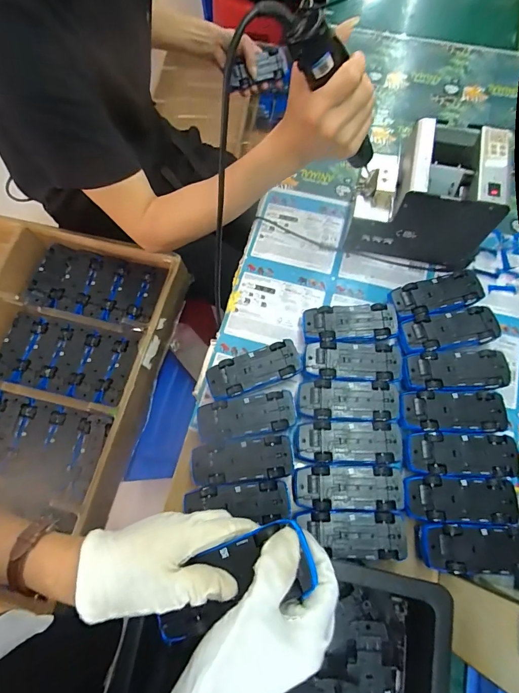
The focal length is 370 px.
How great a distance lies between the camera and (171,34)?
77.9 centimetres

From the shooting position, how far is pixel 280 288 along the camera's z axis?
0.586 meters

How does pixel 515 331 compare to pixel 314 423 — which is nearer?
pixel 314 423

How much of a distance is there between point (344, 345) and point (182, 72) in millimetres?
1216

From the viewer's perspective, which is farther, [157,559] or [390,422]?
[390,422]

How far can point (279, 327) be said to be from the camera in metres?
0.564

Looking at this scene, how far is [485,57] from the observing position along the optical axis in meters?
0.768

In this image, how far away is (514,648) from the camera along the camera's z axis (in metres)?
0.333

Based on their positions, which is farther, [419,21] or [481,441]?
[419,21]

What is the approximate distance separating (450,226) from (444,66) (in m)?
0.482

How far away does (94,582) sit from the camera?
25.8 centimetres

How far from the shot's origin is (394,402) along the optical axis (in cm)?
48.0

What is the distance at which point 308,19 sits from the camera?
337 mm

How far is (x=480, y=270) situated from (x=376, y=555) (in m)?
0.452

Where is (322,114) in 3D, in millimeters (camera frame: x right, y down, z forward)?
(65, -238, 382)

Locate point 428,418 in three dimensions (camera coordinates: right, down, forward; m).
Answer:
(0.219, 0.093, 0.475)

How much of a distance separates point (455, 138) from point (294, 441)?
1.554ft

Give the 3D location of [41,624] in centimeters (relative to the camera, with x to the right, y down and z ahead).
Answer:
(-27.9, 35.5, 46.5)

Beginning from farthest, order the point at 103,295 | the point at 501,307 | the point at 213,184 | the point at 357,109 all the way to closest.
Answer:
1. the point at 103,295
2. the point at 501,307
3. the point at 213,184
4. the point at 357,109

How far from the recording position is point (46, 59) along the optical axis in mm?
417

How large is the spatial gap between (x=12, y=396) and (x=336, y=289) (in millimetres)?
585

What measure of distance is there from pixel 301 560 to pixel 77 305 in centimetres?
62.3

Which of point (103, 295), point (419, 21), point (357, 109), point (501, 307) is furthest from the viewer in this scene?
point (419, 21)
